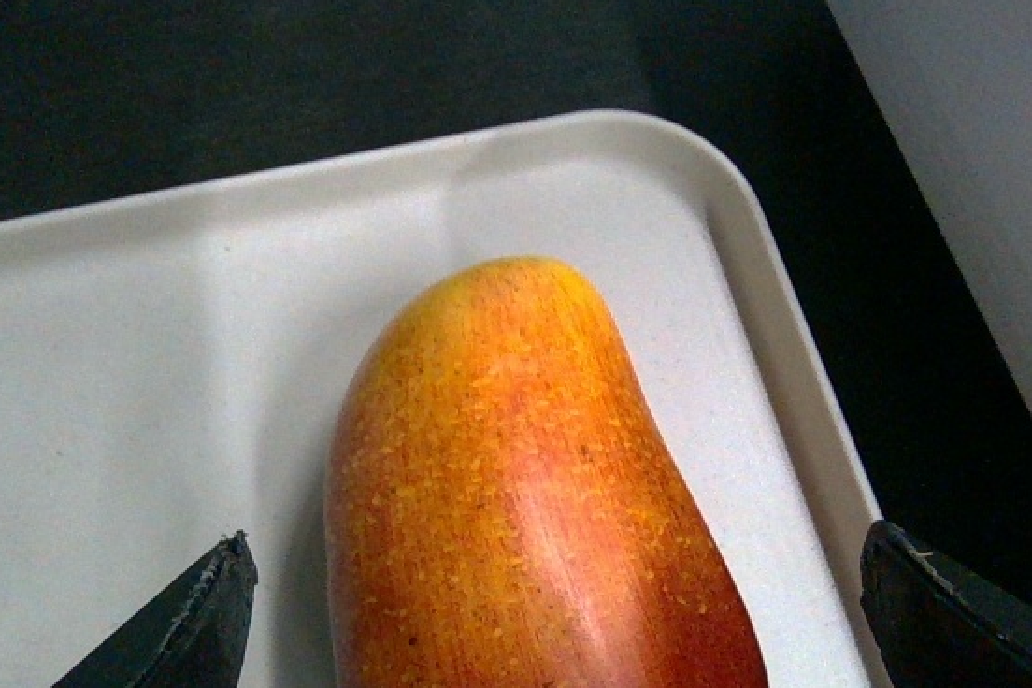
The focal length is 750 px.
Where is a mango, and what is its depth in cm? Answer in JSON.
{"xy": [544, 539], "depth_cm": 9.7}
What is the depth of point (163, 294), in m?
0.175
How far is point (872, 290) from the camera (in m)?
0.170
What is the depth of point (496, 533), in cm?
9.7
